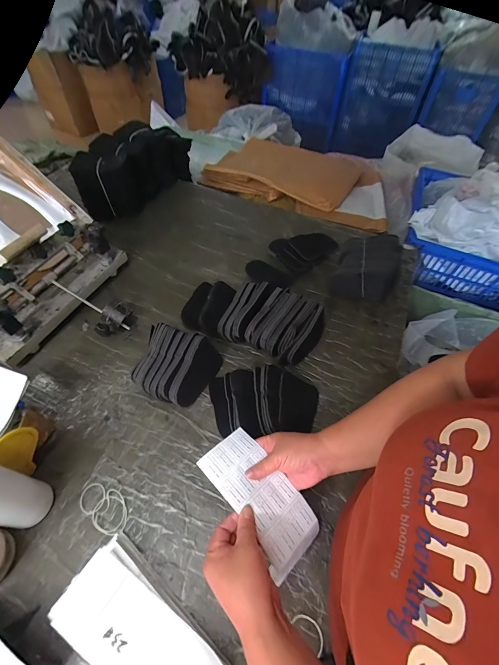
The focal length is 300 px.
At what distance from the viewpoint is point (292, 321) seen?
2.032 ft

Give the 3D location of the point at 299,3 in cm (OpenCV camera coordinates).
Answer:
(27.4, -182.4, 165.1)

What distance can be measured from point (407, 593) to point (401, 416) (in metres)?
0.20

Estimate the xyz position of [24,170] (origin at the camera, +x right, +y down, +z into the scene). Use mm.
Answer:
(-488, -352, 647)

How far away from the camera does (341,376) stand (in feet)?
2.06

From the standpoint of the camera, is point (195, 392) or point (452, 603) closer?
point (452, 603)

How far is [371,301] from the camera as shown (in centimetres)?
74.7

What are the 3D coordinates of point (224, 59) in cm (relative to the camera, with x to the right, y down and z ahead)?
(-15.6, -171.0, 186.8)

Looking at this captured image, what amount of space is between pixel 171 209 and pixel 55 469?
2.472 ft

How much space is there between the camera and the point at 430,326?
77.0 cm

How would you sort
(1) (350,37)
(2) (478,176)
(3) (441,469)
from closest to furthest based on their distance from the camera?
(3) (441,469) → (2) (478,176) → (1) (350,37)

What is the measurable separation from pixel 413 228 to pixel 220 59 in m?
1.81

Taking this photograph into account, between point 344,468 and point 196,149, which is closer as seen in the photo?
point 344,468

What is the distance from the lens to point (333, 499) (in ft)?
1.60

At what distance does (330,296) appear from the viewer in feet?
2.49

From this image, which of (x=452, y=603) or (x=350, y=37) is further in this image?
(x=350, y=37)

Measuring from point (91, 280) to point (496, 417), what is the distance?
0.76 m

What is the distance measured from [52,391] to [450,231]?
1045 millimetres

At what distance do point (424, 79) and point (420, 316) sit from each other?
1.39 meters

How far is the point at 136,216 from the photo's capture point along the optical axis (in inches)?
35.49

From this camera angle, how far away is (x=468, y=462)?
8.39 inches

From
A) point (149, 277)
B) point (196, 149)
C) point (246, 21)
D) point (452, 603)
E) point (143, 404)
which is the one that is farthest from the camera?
point (246, 21)

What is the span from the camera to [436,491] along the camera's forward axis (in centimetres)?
21.8
